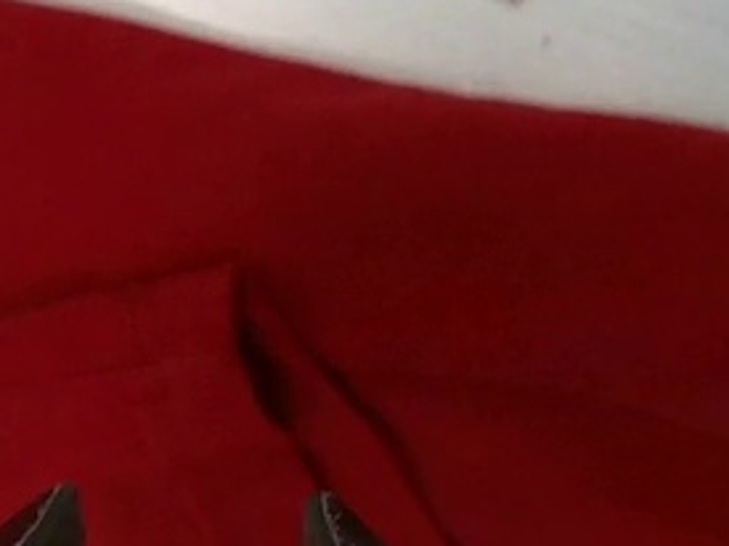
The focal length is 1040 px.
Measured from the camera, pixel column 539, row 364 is 7 in away.
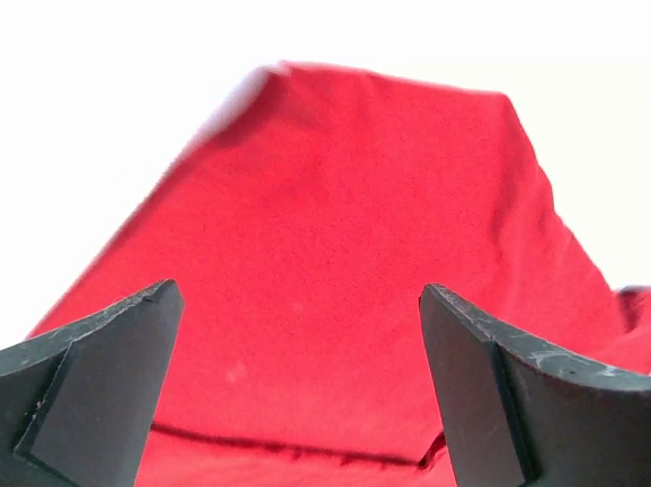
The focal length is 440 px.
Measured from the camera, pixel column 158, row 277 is 8 in away.
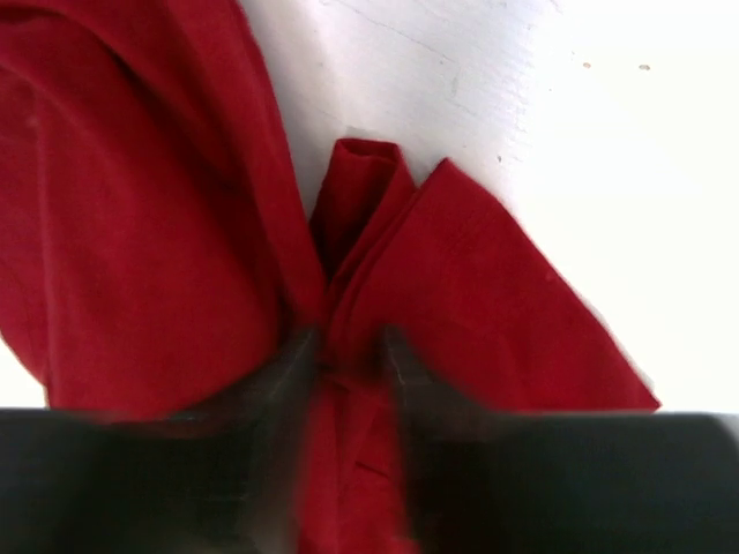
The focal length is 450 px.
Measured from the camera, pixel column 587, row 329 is 6 in away.
